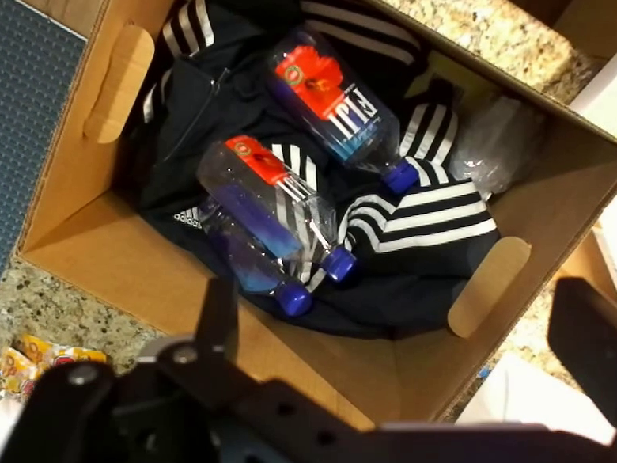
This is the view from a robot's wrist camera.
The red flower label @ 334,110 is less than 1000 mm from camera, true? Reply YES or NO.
YES
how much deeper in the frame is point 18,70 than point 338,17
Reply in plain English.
by 968 mm
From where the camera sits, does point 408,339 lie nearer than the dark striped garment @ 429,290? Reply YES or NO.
NO
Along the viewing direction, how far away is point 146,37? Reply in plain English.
463 mm from the camera.
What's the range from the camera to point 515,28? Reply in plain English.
Point 515,28 sits about 638 mm away.
